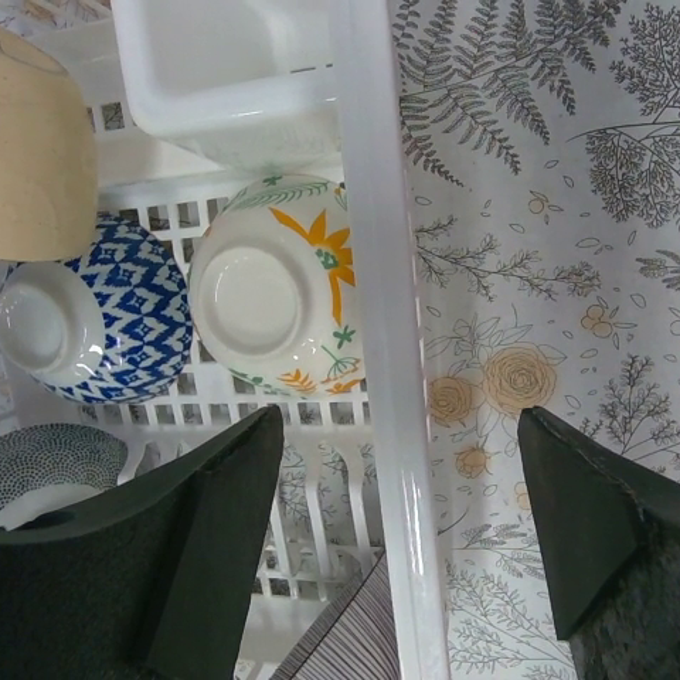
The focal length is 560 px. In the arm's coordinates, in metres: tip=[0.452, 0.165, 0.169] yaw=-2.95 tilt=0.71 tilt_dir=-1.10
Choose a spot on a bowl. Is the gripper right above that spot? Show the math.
Bowl: at (274, 296)
Where the gripper would land: (413, 399)
Offset right in the picture ~ -0.086 m
Offset up in the picture ~ 0.020 m
Picture right, in the arm's axes = (cos(yaw), sin(yaw)) = (cos(-2.95), sin(-2.95)) = (-0.982, -0.190)
Picture up, in the arm's axes = (-sin(yaw), cos(yaw)) = (0.190, -0.982)
Move = offset right * picture right + offset up * picture up = -0.086 * (-0.982, -0.190) + 0.020 * (0.190, -0.982) = (0.088, -0.003) m
New position = tip + move = (0.452, 0.165) + (0.088, -0.003) = (0.540, 0.162) m
Length of the move = sqrt(0.088**2 + (-0.003)**2) = 0.088 m
Lined up (within 0.02 m)? 0.088 >= 0.02, so no
